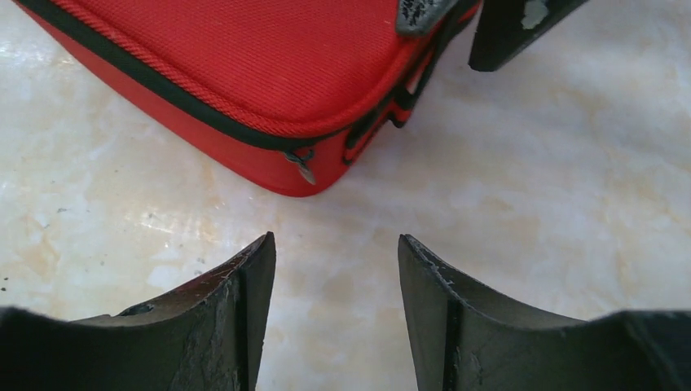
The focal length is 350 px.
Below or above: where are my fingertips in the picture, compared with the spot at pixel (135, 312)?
Above.
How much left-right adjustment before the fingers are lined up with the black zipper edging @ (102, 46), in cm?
8 cm left.
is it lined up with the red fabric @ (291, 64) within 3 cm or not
No.
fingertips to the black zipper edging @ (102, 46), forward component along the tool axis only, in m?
About 0.04 m.
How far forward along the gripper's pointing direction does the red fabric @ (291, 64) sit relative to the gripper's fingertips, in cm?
About 3 cm.
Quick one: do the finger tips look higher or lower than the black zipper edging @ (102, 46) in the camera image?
Lower.
